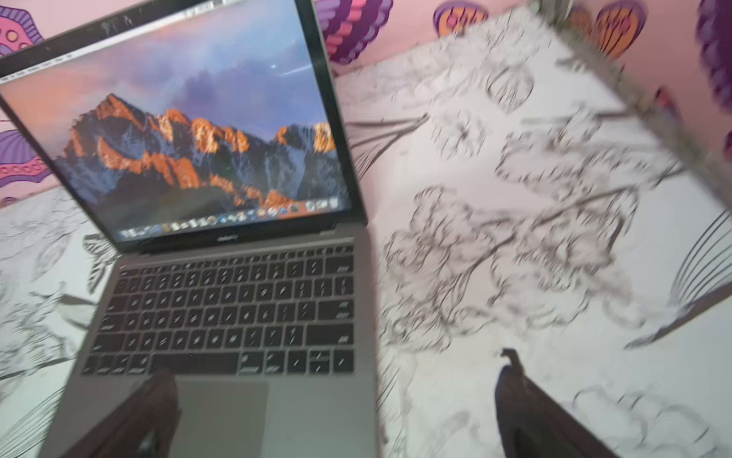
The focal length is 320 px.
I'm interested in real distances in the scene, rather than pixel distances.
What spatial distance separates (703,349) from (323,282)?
251mm

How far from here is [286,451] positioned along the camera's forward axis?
0.804 feet

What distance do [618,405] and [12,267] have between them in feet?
2.240

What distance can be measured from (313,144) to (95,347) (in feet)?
0.965

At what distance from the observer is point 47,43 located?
209mm

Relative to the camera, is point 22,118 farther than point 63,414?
No

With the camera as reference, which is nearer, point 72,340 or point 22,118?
point 22,118

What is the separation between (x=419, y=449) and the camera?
228 mm

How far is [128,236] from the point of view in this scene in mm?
328

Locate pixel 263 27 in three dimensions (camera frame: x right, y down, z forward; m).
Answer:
(-0.072, -0.130, 0.208)

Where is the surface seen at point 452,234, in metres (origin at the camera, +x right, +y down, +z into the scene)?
(0.073, 0.003, 0.288)

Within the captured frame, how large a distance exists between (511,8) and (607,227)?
12.33 inches

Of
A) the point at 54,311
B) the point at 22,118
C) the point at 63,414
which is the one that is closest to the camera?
the point at 22,118

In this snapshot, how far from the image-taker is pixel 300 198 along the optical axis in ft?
0.961

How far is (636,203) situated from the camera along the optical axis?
26.5 cm

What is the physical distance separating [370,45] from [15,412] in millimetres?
558

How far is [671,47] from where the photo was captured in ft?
0.988

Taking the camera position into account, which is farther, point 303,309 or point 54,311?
point 54,311

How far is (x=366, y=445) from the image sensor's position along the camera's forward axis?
23.6 cm

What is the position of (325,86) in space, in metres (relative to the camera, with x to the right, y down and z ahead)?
(-0.031, -0.100, 0.232)

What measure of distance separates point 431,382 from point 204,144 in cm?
25.1

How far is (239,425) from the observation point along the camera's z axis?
0.254 meters

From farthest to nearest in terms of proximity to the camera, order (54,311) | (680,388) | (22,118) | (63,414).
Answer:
(54,311)
(63,414)
(22,118)
(680,388)
